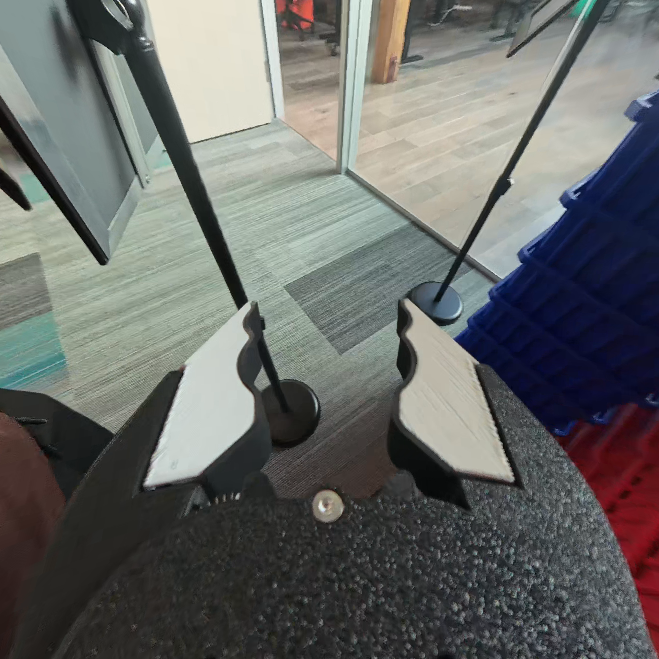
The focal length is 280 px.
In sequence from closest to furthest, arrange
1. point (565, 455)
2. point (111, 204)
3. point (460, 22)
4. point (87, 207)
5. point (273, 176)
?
point (565, 455)
point (87, 207)
point (111, 204)
point (273, 176)
point (460, 22)

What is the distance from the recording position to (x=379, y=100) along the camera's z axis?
2.520 metres

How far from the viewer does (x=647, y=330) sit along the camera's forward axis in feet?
1.136

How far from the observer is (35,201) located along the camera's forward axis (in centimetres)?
165.5

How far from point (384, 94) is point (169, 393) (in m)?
3.400

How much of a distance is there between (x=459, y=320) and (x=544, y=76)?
3540 mm

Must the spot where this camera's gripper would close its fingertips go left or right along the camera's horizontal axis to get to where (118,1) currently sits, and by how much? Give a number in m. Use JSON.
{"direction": "left", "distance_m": 0.145}

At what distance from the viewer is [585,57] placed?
3.248 m

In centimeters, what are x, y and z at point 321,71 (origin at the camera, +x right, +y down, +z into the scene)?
(-8.5, -270.7, 290.2)

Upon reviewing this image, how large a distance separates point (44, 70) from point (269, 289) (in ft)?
3.799

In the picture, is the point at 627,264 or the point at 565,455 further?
the point at 627,264

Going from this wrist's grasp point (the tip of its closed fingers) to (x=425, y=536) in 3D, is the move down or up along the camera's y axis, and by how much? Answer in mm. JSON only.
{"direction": "down", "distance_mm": 50}

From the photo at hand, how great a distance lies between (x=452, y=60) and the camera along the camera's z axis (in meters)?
3.149

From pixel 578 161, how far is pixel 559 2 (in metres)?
2.074

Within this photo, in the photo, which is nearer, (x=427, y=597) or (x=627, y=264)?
(x=427, y=597)

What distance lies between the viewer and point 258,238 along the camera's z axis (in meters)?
1.530

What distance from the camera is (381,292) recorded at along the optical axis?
4.397 feet

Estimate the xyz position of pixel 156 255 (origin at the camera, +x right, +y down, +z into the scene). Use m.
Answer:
(-0.905, -0.388, 1.445)

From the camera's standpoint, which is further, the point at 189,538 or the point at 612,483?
the point at 612,483

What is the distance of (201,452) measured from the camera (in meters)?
0.065

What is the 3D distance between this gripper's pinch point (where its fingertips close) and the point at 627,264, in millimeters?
410

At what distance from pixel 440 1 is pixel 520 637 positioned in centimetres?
610.4

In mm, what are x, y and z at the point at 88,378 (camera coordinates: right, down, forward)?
(-939, 192, 1078)

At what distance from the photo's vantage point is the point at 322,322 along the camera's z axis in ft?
4.067

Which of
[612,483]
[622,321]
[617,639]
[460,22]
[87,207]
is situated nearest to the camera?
[617,639]

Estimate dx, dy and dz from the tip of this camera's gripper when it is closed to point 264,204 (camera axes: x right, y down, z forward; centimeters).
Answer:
(-40.0, -75.4, 154.1)

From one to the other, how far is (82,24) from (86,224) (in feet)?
0.440
